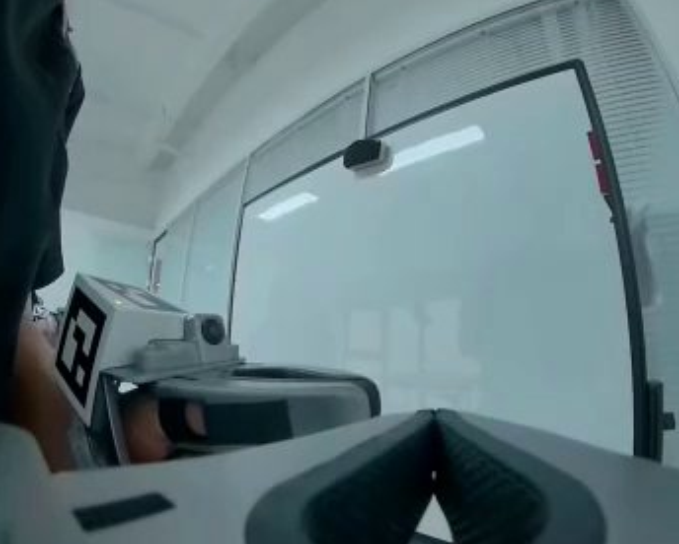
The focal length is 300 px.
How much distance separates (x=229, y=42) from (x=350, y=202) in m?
2.493

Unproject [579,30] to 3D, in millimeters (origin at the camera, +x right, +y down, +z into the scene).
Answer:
(728, -836, 601)

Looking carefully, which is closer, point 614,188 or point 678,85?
point 614,188

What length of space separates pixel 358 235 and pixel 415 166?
21.1 cm

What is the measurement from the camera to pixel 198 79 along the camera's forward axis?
8.772 feet

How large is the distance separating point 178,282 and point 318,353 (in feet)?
8.964

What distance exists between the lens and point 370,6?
1423 mm

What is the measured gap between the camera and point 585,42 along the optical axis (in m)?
0.587

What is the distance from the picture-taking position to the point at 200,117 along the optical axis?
3.252 m

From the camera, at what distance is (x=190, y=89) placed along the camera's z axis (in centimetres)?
280.8

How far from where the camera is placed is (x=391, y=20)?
124.8cm

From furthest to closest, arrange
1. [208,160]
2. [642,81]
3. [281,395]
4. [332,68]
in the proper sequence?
[208,160], [332,68], [642,81], [281,395]

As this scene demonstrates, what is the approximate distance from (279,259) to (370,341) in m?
0.453

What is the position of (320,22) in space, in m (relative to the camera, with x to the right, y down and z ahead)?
(-0.249, -1.761, 1.817)

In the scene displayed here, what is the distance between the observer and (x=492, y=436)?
0.076 m

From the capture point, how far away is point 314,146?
153.9cm

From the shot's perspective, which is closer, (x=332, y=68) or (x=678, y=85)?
(x=678, y=85)

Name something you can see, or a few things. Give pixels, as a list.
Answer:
- glass wall (451, 274)
